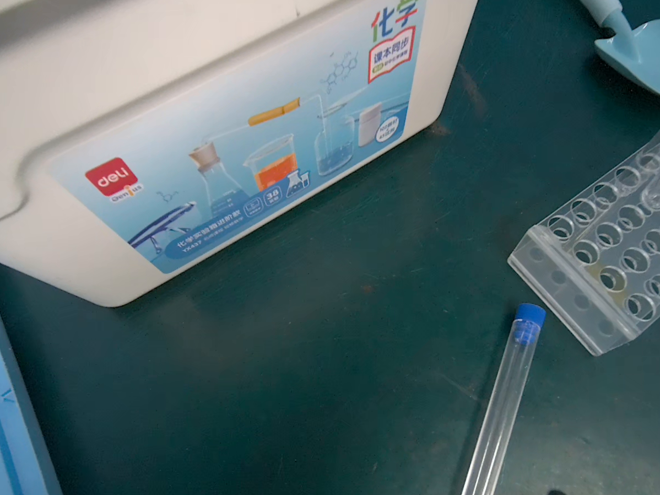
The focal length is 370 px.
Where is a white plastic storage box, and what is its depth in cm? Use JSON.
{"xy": [97, 97], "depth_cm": 11.9}
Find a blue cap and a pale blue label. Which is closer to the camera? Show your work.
Blue cap: at (530, 311), depth ~ 21.6 cm
Pale blue label: at (200, 166), depth ~ 16.9 cm
Depths: 16.9 < 21.6
Answer: pale blue label
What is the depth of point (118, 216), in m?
0.17
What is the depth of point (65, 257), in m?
0.17
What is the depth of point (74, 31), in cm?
10.1
